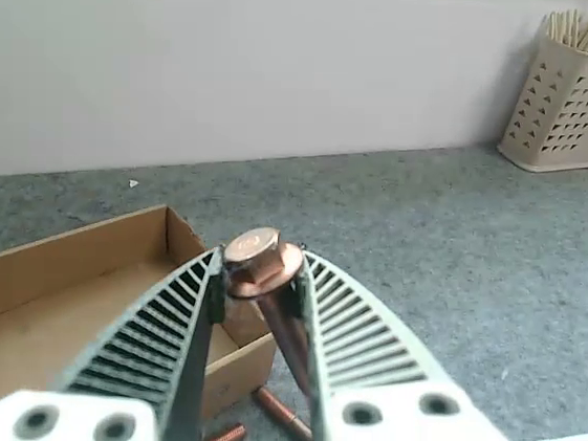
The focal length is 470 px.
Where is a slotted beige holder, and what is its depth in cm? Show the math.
Pixel: (562, 96)
Edges: (543, 171), (584, 53)
Size in pixels = √((584 - 543)² + (171 - 53)²) = 125 px
True size ≈ 16.0 cm
Distance = focal length · true size / size in pixels = 470 · 16.0 / 125 = 60.2 cm
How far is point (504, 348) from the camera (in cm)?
37.4
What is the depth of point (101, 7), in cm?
42.1
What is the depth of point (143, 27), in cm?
44.2
